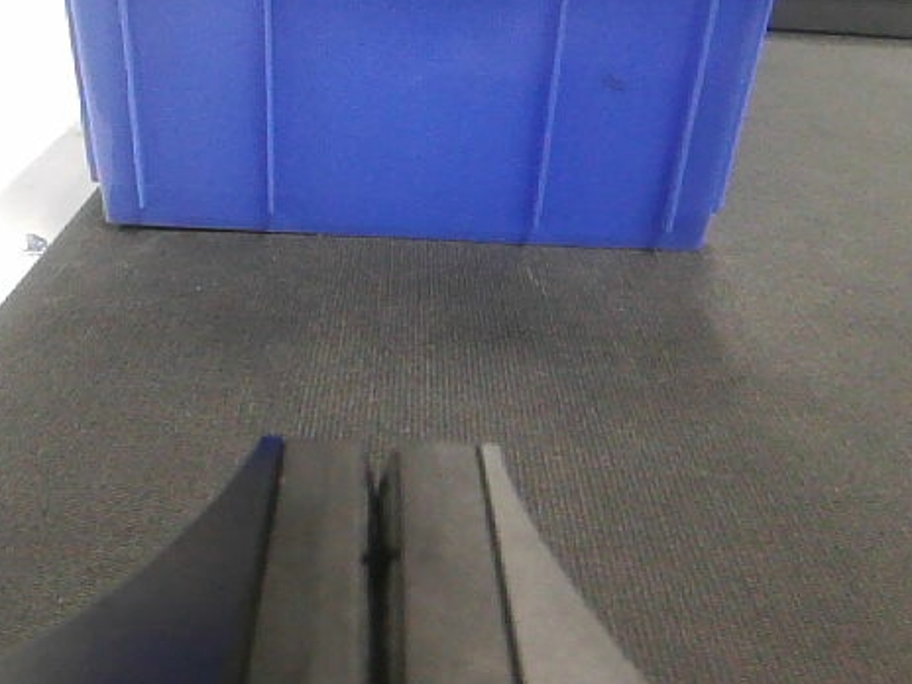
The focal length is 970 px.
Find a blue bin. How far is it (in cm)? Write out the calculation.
Position in the image: (411, 57)
Opposite edges: (73, 60), (757, 60)
Apparent size = 757 - 73 = 684 px
Actual size: about 31.8 cm
Depth = focal length * actual size / apparent size = 970 * 31.8 / 684 = 45.1 cm
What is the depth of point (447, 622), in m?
0.084
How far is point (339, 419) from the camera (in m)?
0.356
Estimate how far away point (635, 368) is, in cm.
39.6
